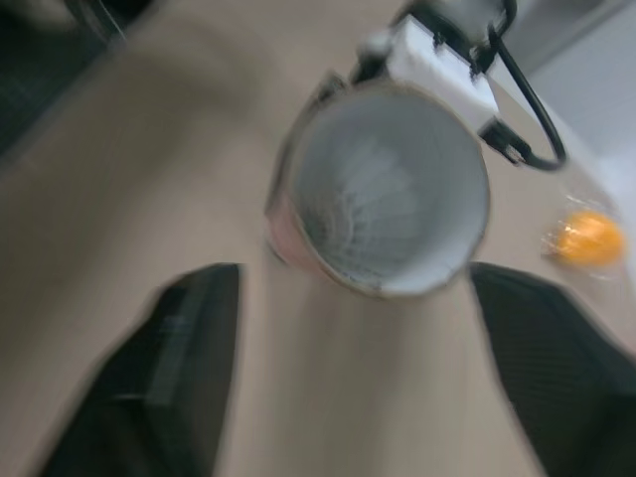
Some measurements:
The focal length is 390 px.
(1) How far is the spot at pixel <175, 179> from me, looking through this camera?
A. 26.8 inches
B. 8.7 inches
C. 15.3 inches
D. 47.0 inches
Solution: B
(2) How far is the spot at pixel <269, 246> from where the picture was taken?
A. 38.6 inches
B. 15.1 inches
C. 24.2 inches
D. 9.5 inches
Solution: D
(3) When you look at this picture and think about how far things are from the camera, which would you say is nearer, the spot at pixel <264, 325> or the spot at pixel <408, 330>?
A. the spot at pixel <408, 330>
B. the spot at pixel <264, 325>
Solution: B
